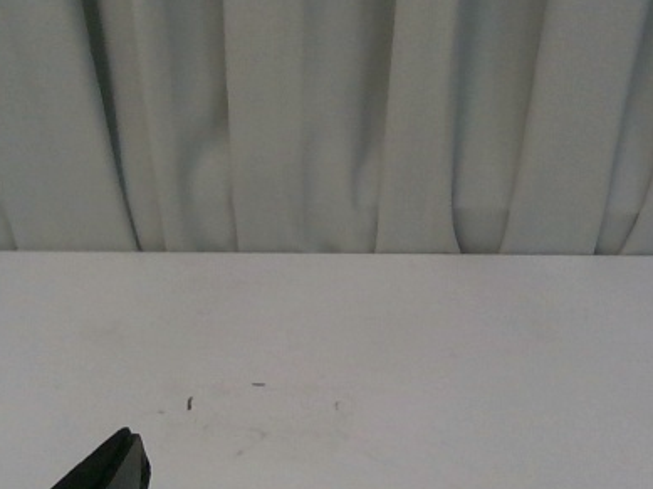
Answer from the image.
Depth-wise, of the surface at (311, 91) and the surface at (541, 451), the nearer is the surface at (541, 451).
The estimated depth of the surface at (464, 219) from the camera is 64.7 centimetres.
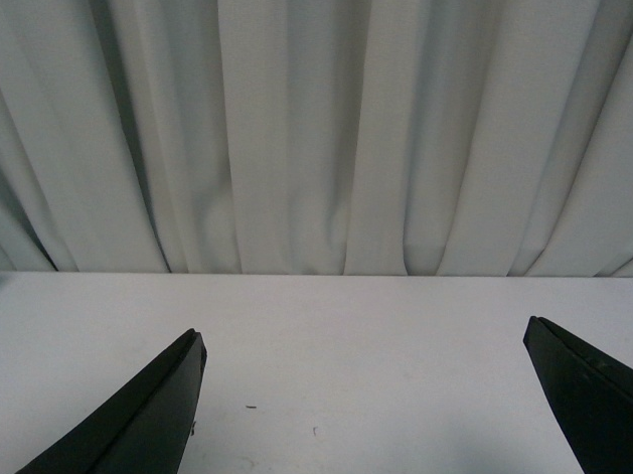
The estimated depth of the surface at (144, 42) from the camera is 37.0 centimetres.
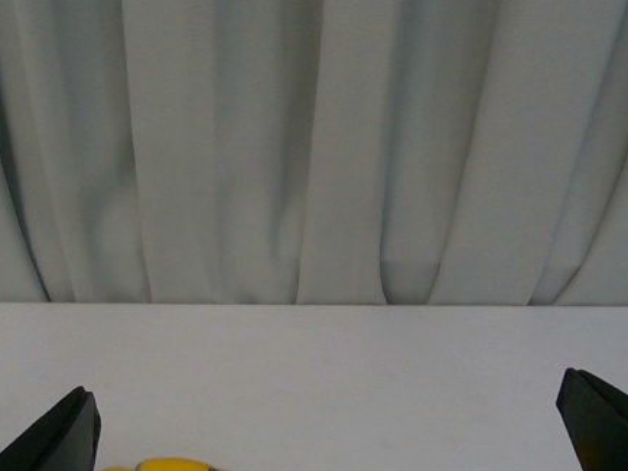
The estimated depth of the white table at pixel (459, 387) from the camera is 46.8 centimetres.
